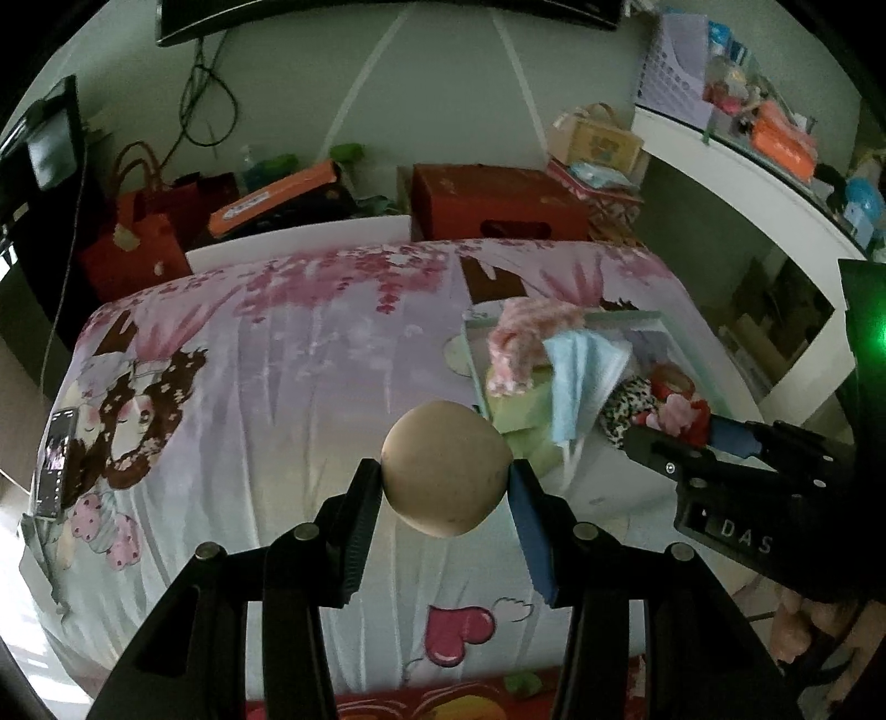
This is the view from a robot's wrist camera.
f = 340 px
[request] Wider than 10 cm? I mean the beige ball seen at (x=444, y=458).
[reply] No.
